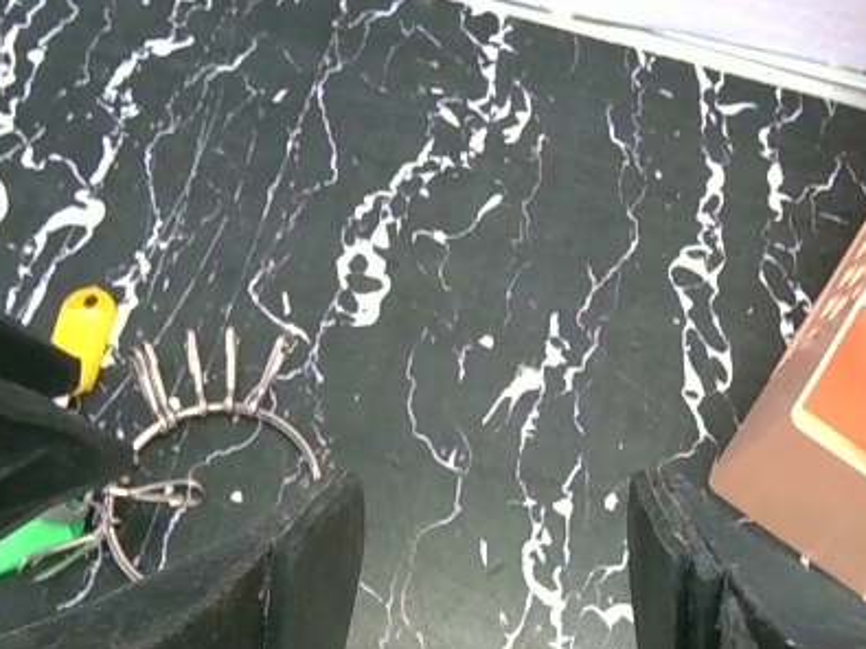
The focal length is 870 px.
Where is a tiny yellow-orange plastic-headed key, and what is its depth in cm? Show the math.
Position in the image: (84, 325)
Edges: (53, 330), (105, 348)
Size in pixels = √((105 - 53)² + (348 - 330)²) = 55 px
Physical size ≈ 2.3 cm
Distance from the camera = focal length × physical size / size in pixels = 870 × 2.3 / 55 = 36.4 cm
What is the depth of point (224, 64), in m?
0.42
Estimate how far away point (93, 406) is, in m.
0.35
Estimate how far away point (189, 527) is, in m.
0.34
